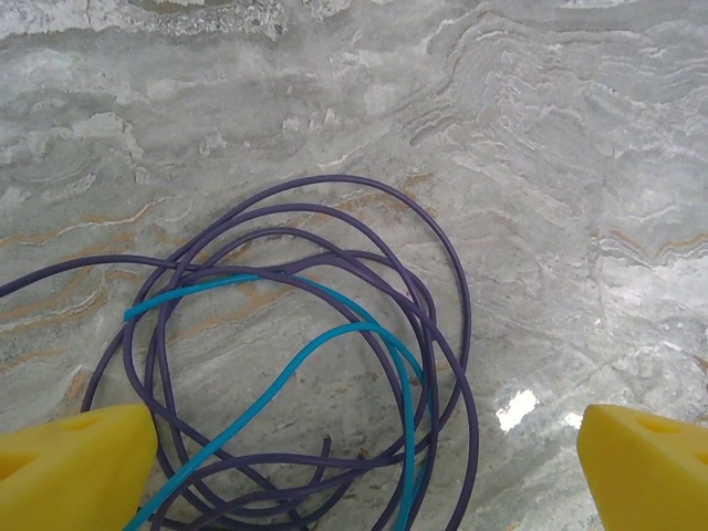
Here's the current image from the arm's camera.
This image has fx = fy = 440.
Q1. how far left or right do the fingers have to go to be in line with the marble
Reply in plain English.
A1. Taken left-right from the claw, the marble is located 0.06 m to the right.

Q2. As seen by the hand camera, should the hand move up or down to line up on the marble? Reply in plain English.
A2. To point right at the marble, the image-frame shift for the gripper is up.

Q3. What is the depth gap between the gripper fingertips and the marble, along the approach direction only? Reply in plain English.
A3. The forward offset of the marble from the gripper's fingertips along the tool axis is 0.08 m.

